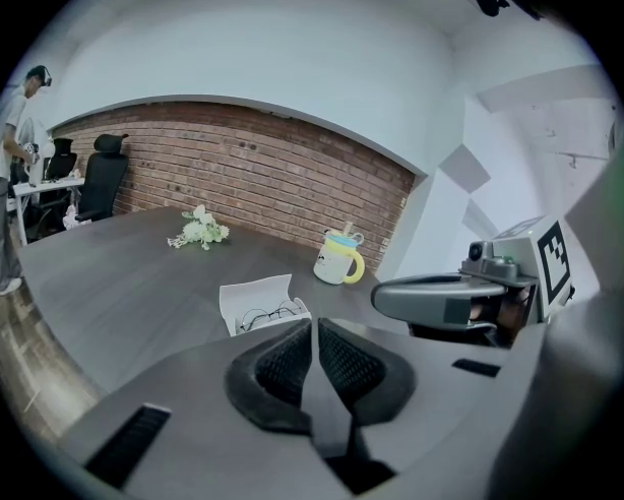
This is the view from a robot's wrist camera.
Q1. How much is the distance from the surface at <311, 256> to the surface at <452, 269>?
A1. My estimate is 115.1 centimeters.

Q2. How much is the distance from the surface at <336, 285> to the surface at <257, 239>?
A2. My estimate is 40.9 centimeters.

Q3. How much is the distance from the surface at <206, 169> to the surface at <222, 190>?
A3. My estimate is 17.3 centimeters.

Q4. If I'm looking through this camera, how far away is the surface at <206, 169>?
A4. Maybe 76.2 centimeters.

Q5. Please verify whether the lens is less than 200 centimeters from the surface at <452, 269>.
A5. Yes.

